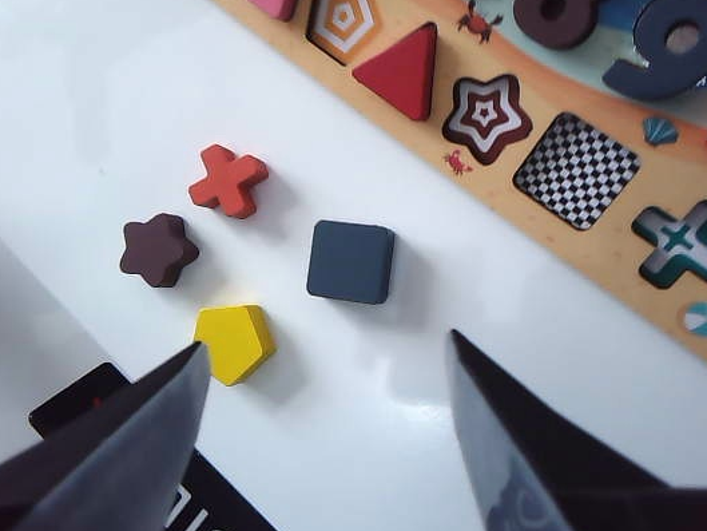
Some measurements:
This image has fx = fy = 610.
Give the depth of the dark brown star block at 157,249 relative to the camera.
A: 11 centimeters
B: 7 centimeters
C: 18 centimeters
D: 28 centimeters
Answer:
D
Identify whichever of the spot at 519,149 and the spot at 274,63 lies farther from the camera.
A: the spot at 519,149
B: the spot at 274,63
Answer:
B
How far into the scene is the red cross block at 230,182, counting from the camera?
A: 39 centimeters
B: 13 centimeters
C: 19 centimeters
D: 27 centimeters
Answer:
D
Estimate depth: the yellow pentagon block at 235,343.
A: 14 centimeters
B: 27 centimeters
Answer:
B
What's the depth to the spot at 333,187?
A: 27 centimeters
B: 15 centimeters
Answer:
A
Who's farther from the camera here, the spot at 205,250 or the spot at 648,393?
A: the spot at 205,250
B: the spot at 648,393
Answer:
A
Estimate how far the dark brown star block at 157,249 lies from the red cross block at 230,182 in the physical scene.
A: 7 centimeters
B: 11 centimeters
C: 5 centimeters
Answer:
C
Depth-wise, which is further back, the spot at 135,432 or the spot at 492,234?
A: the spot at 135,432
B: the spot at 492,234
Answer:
B
